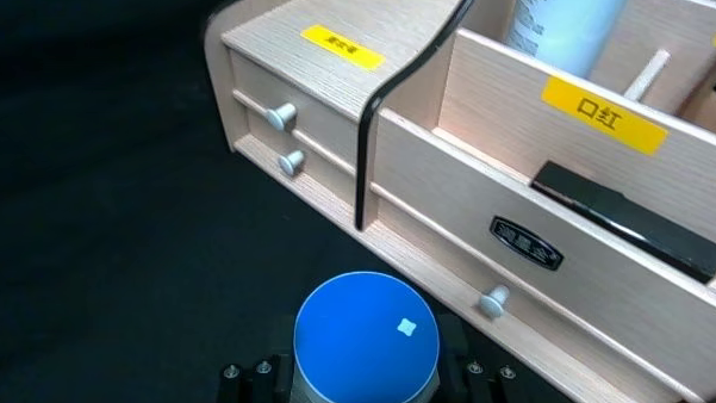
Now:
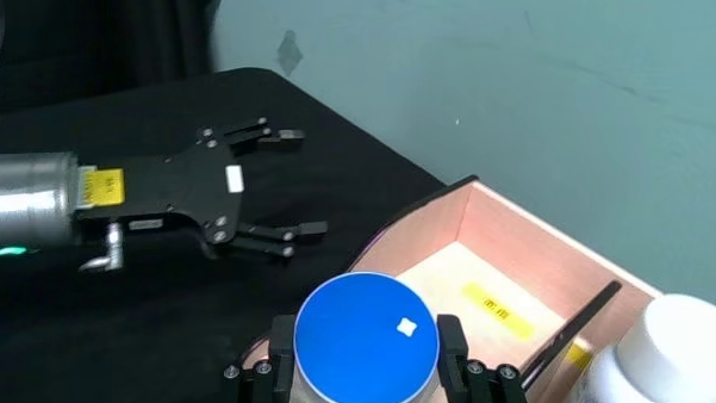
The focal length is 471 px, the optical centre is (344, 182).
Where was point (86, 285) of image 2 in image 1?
[40, 65]
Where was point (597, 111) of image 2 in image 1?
out of view
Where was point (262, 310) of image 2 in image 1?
hidden
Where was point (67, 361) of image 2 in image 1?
[38, 120]
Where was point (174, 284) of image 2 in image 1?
[132, 53]
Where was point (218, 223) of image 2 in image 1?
out of view
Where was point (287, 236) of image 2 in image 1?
out of view
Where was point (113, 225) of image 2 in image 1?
out of view
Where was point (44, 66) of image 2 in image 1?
out of view
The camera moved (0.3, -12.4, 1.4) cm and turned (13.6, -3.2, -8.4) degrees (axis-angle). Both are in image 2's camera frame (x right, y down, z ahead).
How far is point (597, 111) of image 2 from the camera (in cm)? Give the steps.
Match in image 1: out of view, so can't triangulate
Estimated depth: about 40.5 cm
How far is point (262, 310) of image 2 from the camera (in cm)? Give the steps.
Match in image 1: hidden, so can't triangulate
Estimated depth: about 38.9 cm
